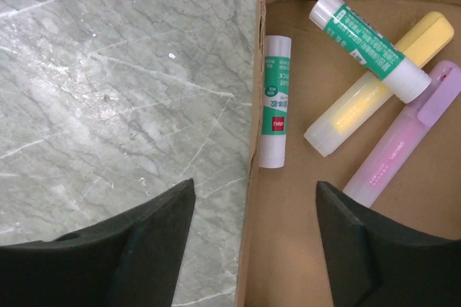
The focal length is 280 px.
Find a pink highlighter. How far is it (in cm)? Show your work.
Location: (420, 114)
Edge pixels: (392, 123), (419, 142)
Span in the image = √((419 − 392)² + (142 − 123)²) = 33 px
True span ≈ 2.2 cm
Depth = focal length × true span ÷ span in the image = 280 × 2.2 ÷ 33 = 18.7 cm
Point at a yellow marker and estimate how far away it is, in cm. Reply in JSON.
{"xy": [429, 35], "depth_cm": 17.2}
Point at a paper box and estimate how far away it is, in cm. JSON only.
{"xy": [458, 191], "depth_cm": 22.0}
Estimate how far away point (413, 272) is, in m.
0.05
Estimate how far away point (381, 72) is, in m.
0.16
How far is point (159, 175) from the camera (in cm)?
19.5
